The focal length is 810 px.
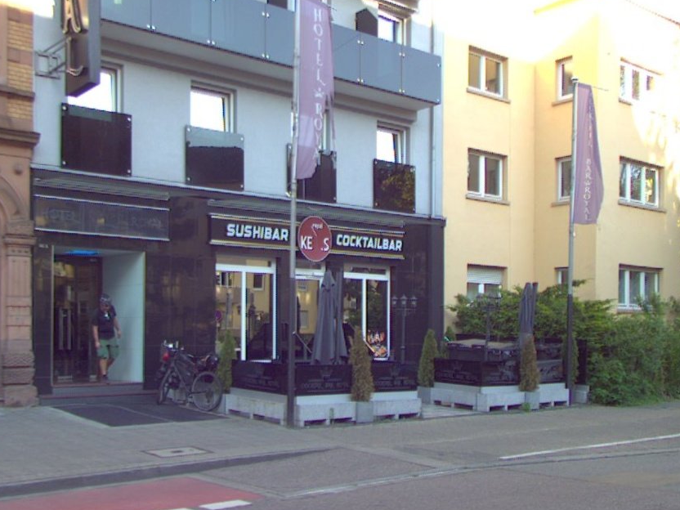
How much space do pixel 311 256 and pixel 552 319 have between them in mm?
5859

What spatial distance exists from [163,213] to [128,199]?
772 millimetres

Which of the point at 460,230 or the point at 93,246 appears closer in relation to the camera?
the point at 93,246

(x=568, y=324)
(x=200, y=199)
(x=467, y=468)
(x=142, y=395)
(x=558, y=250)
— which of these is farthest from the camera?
(x=558, y=250)

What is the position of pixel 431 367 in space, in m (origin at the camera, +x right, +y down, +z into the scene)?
(1.91, 2.31, 17.42)

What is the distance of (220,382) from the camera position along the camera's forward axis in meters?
14.5

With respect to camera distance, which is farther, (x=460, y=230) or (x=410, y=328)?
(x=460, y=230)

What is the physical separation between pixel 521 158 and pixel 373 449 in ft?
50.3

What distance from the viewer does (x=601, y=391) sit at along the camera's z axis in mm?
19094

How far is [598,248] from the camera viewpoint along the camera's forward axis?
23.3 m

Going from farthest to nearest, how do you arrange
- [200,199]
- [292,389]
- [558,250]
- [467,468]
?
1. [558,250]
2. [200,199]
3. [292,389]
4. [467,468]

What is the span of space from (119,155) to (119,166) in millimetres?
195

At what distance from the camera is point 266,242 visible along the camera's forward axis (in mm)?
17933

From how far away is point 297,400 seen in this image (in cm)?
1314

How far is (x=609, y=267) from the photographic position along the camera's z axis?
23.6 m

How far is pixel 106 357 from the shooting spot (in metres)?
15.7

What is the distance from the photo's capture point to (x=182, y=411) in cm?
1387

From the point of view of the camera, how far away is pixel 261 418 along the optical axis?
13.5 m

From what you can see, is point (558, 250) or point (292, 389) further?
point (558, 250)

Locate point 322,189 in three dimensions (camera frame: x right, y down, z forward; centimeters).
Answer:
(-44, -147, 1928)

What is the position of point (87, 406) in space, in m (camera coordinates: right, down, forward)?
(-4.46, 2.56, 13.78)

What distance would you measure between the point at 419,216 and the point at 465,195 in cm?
369

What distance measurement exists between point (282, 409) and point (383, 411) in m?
2.19
